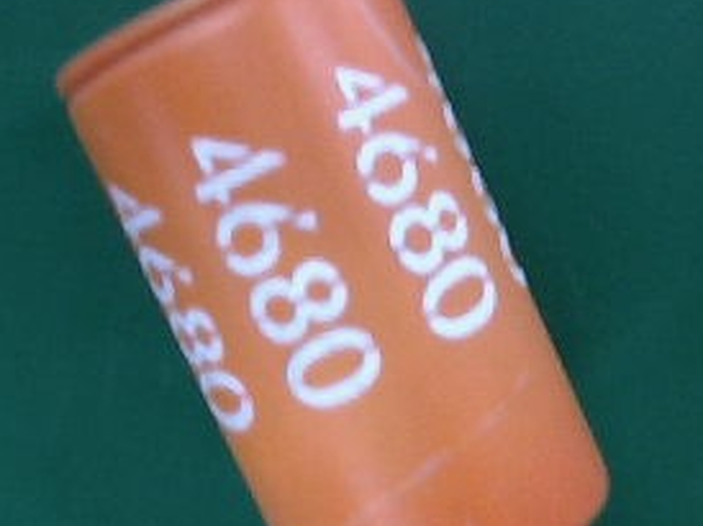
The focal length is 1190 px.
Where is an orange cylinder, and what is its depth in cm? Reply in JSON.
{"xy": [265, 121], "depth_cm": 14.6}
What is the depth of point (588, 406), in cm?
18.5
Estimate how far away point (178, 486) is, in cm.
18.8
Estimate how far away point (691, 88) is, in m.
0.177
